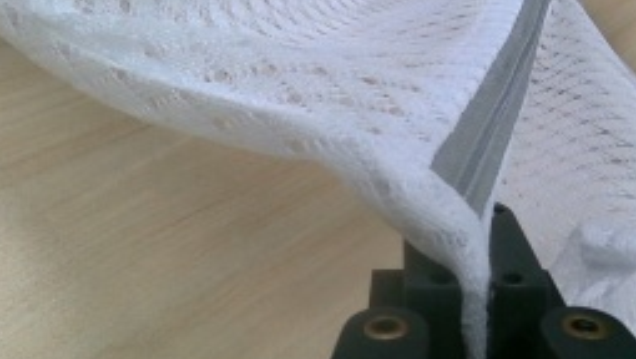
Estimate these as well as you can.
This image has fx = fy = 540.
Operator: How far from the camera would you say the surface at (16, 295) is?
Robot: 12.2cm
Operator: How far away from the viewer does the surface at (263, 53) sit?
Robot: 15.3cm
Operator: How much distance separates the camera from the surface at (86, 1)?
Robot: 11.5cm
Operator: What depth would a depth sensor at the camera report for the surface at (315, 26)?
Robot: 18.2cm
